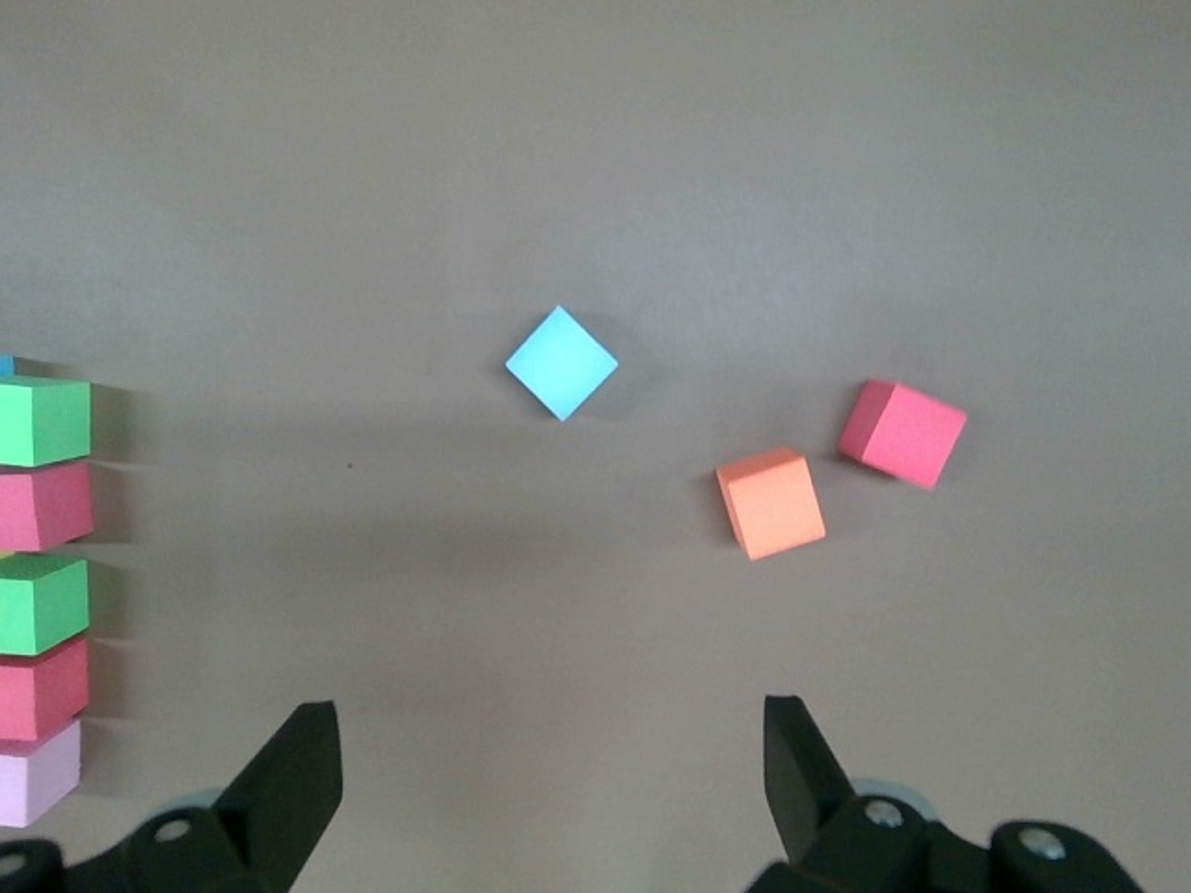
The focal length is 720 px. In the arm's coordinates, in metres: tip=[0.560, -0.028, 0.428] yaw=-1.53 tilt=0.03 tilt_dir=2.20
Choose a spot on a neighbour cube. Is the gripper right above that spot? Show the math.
Neighbour cube: pixel (771, 501)
Where the gripper would land: (593, 453)
Error right in the picture ≈ 0.134 m
Error up in the picture ≈ -0.029 m
Picture right, in the arm's axes = (cos(yaw), sin(yaw)) = (cos(-1.53), sin(-1.53)) = (0.041, -0.999)
Picture up, in the arm's axes = (-sin(yaw), cos(yaw)) = (0.999, 0.041)
Move = error right × picture right + error up × picture up = 0.134 × (0.041, -0.999) + (-0.029) × (0.999, 0.041) = (-0.023, -0.135) m
New position = tip + move = (0.560, -0.028) + (-0.023, -0.135) = (0.537, -0.163) m
Distance to move = √((-0.023)² + (-0.135)²) = 0.137 m
Lined up (within 0.02 m)? 0.137 ≥ 0.02, so no
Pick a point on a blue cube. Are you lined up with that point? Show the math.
Blue cube: pixel (561, 361)
Where the gripper would land: (593, 453)
Error right in the picture ≈ -0.022 m
Error up in the picture ≈ 0.075 m
Picture right, in the arm's axes = (cos(yaw), sin(yaw)) = (cos(-1.53), sin(-1.53)) = (0.041, -0.999)
Picture up, in the arm's axes = (-sin(yaw), cos(yaw)) = (0.999, 0.041)
Move = error right × picture right + error up × picture up = -0.022 × (0.041, -0.999) + 0.075 × (0.999, 0.041) = (0.074, 0.025) m
New position = tip + move = (0.560, -0.028) + (0.074, 0.025) = (0.634, -0.003) m
Distance to move = √(0.074² + 0.025²) = 0.078 m
Lined up (within 0.02 m)? 0.078 ≥ 0.02, so no
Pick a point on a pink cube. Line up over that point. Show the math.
Pink cube: pixel (903, 432)
Where the gripper would land: (593, 453)
Error right in the picture ≈ 0.231 m
Error up in the picture ≈ 0.021 m
Picture right, in the arm's axes = (cos(yaw), sin(yaw)) = (cos(-1.53), sin(-1.53)) = (0.041, -0.999)
Picture up, in the arm's axes = (-sin(yaw), cos(yaw)) = (0.999, 0.041)
Move = error right × picture right + error up × picture up = 0.231 × (0.041, -0.999) + 0.021 × (0.999, 0.041) = (0.030, -0.230) m
New position = tip + move = (0.560, -0.028) + (0.030, -0.230) = (0.590, -0.258) m
Distance to move = √(0.030² + (-0.230)²) = 0.232 m
Lined up before moving (within 0.02 m)? 0.232 ≥ 0.02, so no
